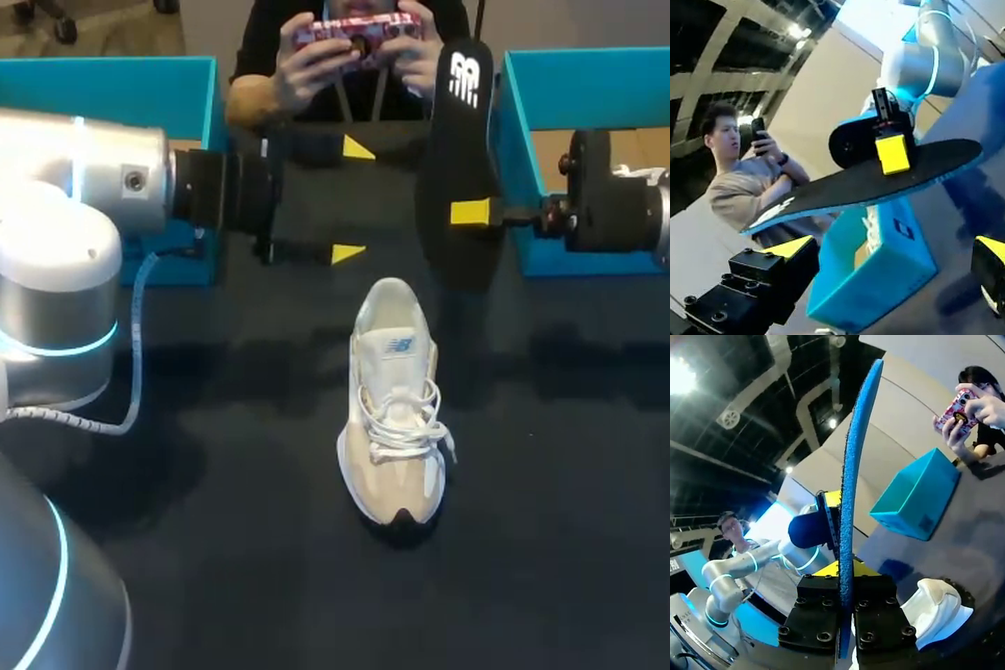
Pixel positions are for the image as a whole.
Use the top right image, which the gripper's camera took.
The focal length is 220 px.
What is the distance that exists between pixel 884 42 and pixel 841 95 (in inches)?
30.34

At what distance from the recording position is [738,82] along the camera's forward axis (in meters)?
4.753

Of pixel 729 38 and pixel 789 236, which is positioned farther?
pixel 729 38

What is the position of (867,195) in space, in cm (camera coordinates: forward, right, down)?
(16.0, 2.1, 2.1)

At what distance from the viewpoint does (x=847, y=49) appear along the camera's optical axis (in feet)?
6.902

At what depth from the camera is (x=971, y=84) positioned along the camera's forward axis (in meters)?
0.785

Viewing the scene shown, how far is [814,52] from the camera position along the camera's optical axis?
220.5 cm

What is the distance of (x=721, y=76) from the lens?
4.092 m

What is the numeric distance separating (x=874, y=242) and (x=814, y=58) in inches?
88.45

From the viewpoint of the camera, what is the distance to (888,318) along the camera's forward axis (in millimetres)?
398

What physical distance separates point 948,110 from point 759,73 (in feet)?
17.204

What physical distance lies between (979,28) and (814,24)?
15.353ft

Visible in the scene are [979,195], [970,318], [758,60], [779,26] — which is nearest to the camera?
[970,318]

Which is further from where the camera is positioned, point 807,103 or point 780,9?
point 780,9

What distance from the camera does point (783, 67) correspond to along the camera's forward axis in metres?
5.642

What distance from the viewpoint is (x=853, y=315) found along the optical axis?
42.7cm

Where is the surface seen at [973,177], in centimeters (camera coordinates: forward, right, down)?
(44.3, 31.3, 2.6)
